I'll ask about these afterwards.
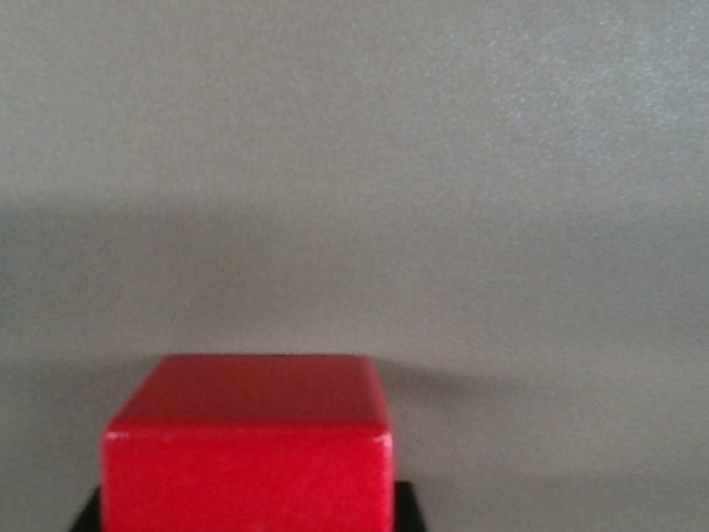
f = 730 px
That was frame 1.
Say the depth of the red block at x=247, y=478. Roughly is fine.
The red block at x=247, y=478 sits about 12 centimeters away.
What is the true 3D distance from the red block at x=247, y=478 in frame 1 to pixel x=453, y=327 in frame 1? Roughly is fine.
Around 7 centimeters.
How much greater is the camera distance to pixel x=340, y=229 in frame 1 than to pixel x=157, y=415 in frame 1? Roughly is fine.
It's 4 centimeters farther away.
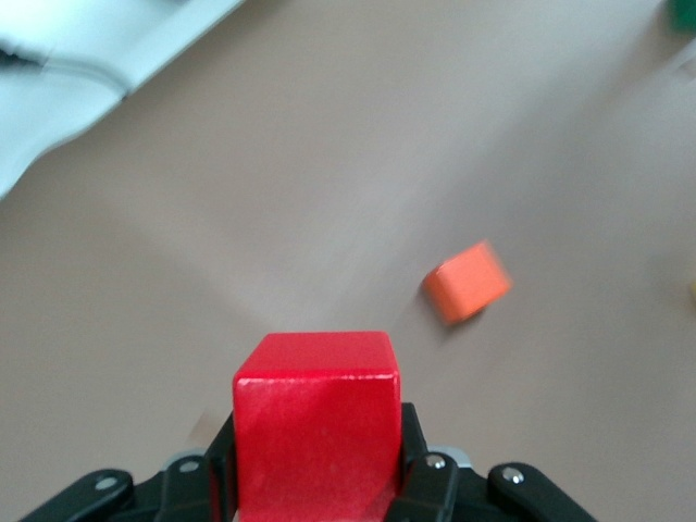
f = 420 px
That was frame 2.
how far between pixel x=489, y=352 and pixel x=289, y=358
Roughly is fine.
The distance is about 31 centimeters.
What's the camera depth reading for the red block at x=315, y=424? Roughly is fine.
Roughly 13 centimeters from the viewpoint.
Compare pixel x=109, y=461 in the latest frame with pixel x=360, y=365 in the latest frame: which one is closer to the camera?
Pretty sure it's pixel x=360, y=365 in the latest frame.
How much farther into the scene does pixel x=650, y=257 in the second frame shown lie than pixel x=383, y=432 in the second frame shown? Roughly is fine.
Pixel x=650, y=257 in the second frame shown is 33 centimeters farther back.
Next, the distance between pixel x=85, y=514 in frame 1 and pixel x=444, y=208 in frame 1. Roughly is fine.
approx 10 centimeters
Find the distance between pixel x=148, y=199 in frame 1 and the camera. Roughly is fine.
16 centimeters.
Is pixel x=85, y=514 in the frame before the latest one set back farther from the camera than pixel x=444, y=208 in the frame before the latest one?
No
